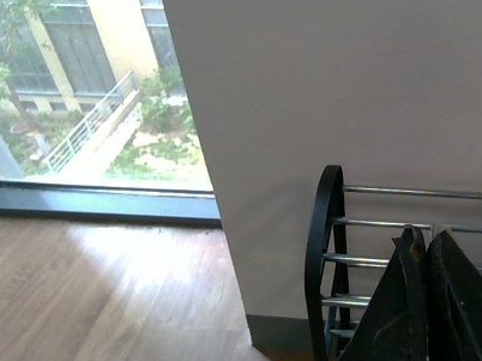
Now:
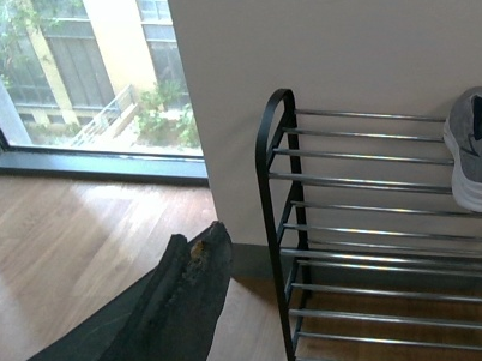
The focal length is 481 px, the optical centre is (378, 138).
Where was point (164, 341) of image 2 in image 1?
on the gripper
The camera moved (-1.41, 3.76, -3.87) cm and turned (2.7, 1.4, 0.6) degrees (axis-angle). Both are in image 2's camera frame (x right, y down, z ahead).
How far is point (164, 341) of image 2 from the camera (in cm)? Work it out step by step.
Match in image 1: it moves with the camera, so can't triangulate
Depth ≈ 7.5 cm
